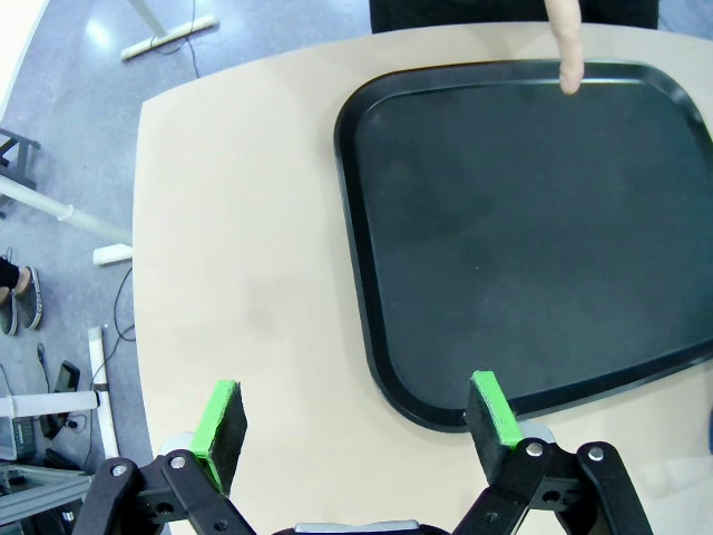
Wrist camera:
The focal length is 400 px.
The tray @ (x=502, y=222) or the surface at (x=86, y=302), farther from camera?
The surface at (x=86, y=302)
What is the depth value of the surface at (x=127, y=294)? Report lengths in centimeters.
127.3 cm
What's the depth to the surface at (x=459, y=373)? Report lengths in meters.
0.257 m
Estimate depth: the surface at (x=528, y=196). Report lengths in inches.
10.7 in
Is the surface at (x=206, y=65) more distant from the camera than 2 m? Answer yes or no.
No
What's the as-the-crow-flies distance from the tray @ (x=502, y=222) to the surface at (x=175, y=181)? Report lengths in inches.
10.4 in
